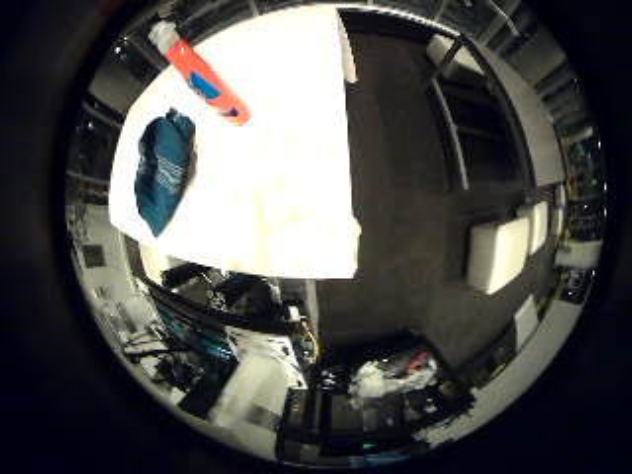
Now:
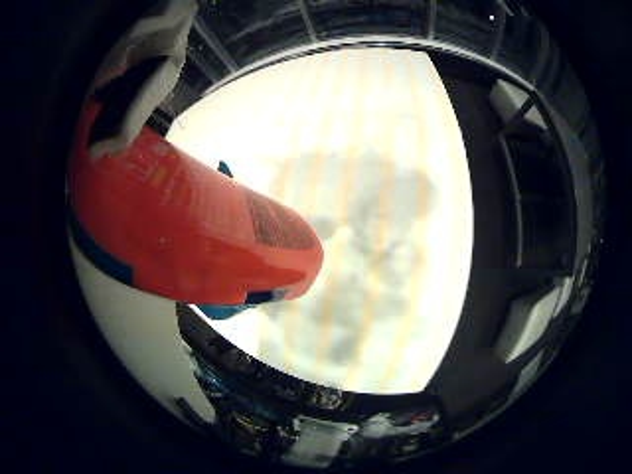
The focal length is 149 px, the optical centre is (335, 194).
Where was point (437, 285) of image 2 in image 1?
[315, 128]
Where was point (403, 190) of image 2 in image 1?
[287, 78]
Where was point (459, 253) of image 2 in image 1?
[332, 106]
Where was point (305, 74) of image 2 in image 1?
[235, 37]
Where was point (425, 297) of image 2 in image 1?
[306, 138]
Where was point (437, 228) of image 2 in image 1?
[311, 93]
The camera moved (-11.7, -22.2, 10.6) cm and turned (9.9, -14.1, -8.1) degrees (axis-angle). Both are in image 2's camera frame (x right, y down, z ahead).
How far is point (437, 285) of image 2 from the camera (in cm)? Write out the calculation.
In image 1: (315, 128)
Lens distortion: too large to triangulate
Depth ≈ 18.5 cm
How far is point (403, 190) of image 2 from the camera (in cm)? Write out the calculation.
In image 1: (287, 78)
Lens distortion: too large to triangulate
Depth ≈ 24.3 cm
